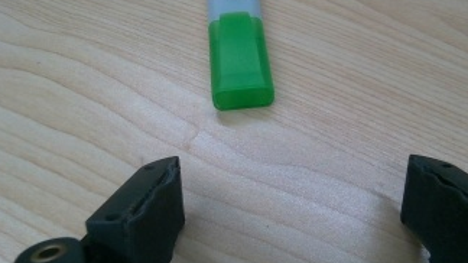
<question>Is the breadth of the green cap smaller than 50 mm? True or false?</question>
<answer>true</answer>
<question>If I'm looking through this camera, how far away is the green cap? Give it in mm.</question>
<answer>approximately 123 mm</answer>
